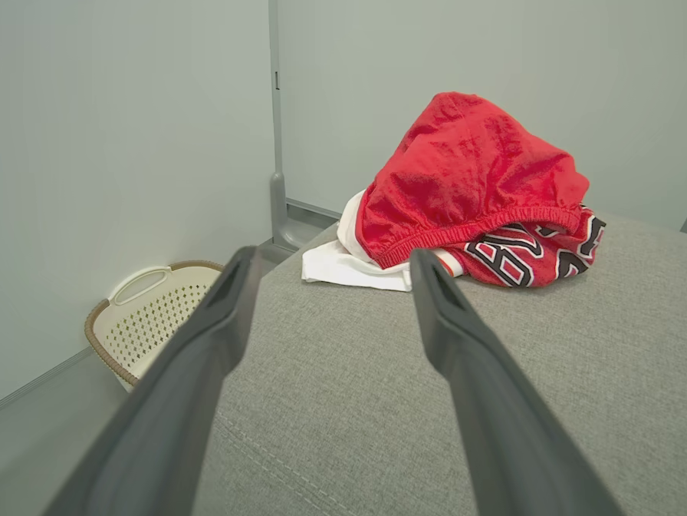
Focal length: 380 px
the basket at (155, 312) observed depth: 0.664m
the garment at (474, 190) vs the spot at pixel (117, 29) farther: The spot at pixel (117, 29)
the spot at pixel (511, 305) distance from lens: 0.313m
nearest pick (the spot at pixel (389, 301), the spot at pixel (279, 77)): The spot at pixel (389, 301)
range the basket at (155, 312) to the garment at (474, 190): 0.587m
